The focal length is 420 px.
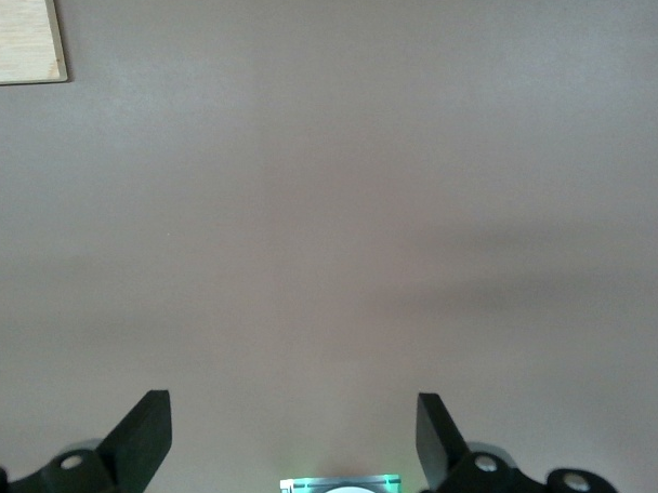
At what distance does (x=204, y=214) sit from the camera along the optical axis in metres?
0.57

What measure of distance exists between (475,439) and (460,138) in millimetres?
467

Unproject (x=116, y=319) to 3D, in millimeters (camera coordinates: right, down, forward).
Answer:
(-311, 107, 605)

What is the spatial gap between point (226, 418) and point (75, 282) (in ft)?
0.99

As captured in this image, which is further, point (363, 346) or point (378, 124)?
point (363, 346)

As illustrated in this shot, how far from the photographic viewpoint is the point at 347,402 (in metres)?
0.64

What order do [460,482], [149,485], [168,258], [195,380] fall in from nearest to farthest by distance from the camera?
[460,482] < [168,258] < [195,380] < [149,485]

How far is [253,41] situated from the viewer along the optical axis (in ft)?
1.69

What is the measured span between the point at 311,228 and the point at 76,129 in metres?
0.33

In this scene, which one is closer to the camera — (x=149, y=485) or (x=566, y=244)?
(x=566, y=244)

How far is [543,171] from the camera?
0.56m

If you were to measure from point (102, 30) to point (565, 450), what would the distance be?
0.90 metres

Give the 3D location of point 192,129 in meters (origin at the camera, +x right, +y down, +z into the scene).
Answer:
(-0.178, -0.152, 0.541)

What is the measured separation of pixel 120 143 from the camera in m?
0.54

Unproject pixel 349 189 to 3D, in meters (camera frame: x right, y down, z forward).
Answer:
(0.027, -0.076, 0.562)

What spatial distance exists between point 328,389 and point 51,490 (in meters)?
0.57

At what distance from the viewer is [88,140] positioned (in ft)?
1.78

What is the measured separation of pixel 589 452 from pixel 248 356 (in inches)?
22.36

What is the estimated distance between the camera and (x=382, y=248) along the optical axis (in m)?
0.58

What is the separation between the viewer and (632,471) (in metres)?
0.68

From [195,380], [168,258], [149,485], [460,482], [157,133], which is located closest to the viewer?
[460,482]

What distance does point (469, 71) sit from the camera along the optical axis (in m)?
0.53

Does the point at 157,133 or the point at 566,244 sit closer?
the point at 157,133
